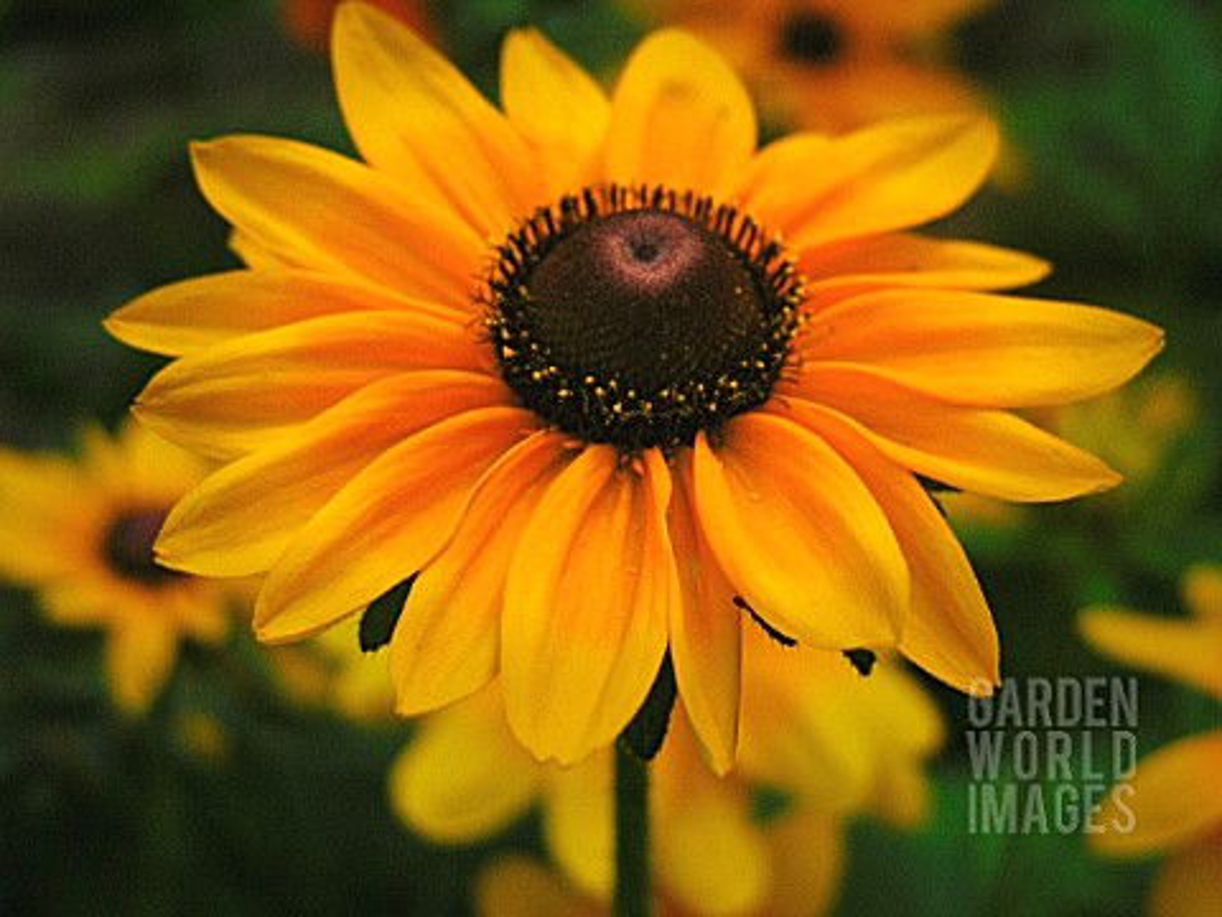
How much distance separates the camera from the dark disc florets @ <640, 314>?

9.0 inches.

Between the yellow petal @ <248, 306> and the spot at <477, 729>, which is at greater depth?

The spot at <477, 729>.

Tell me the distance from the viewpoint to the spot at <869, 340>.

9.2 inches.

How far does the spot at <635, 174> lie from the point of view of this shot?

9.7 inches.

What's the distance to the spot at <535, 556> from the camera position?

8.5 inches.

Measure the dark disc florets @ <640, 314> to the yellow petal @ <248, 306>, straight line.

1.2 inches.

